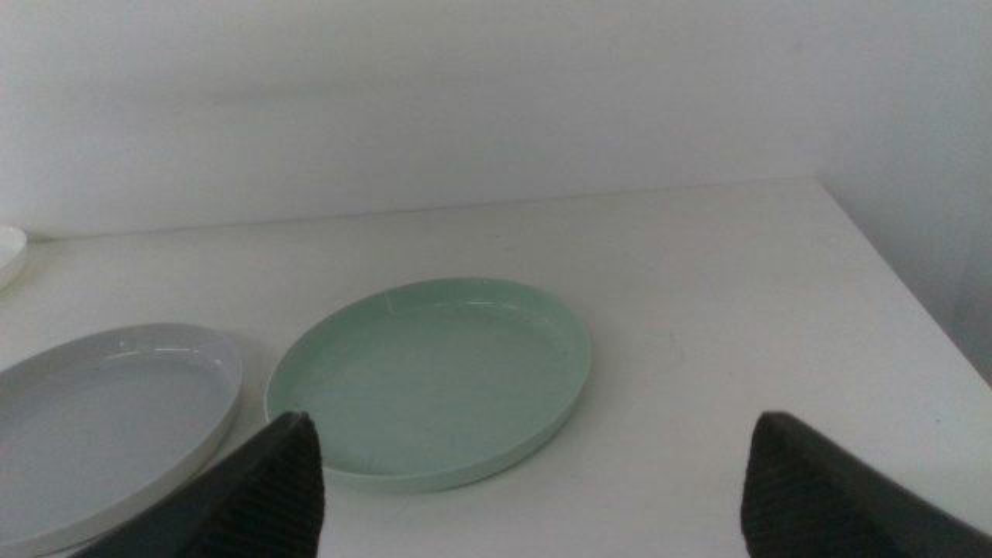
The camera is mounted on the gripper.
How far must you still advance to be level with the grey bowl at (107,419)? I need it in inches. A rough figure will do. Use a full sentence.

Only counting the approach direction, the grey bowl at (107,419) is forward of the fingertip plane by 10 in.

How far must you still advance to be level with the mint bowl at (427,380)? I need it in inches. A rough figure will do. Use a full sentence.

Only counting the approach direction, the mint bowl at (427,380) is forward of the fingertip plane by 10 in.

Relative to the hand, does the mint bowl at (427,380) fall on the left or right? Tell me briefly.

The mint bowl at (427,380) lies to the gripper's left.

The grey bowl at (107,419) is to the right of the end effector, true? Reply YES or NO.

NO

